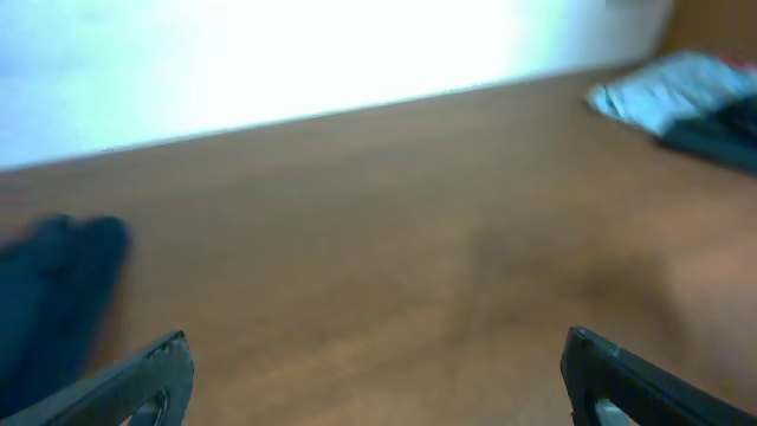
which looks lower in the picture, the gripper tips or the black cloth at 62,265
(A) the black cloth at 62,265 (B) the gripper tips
B
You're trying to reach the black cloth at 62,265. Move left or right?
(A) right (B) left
B
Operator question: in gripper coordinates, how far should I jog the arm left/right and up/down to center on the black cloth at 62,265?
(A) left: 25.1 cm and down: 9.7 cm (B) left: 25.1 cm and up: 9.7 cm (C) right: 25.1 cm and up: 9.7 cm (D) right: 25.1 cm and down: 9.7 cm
A
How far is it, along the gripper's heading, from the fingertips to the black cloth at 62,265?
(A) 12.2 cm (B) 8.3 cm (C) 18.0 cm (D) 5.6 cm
C
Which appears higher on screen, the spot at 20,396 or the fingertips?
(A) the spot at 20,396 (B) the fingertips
B
